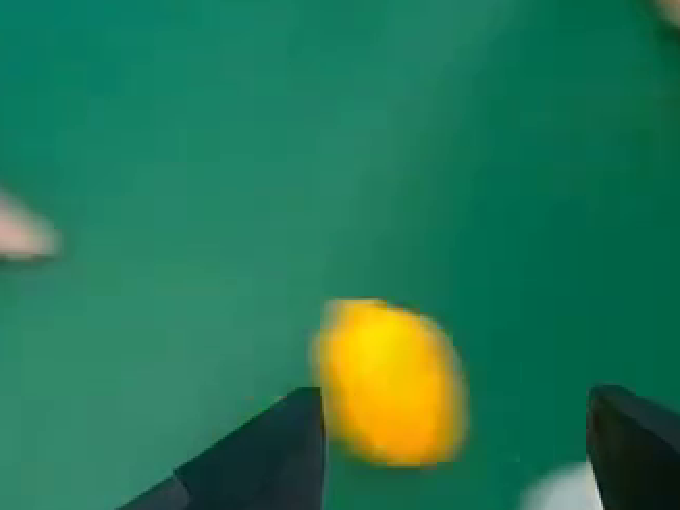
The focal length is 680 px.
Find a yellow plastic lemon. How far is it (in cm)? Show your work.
Pixel: (383, 357)
Opposite edges: (388, 304), (388, 465)
Size in pixels = 465 - 304 = 161 px
True size ≈ 6.3 cm
Distance from the camera = focal length × true size / size in pixels = 680 × 6.3 / 161 = 26.6 cm
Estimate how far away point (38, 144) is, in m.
0.287
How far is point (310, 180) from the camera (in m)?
0.314
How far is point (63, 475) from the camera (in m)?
0.259
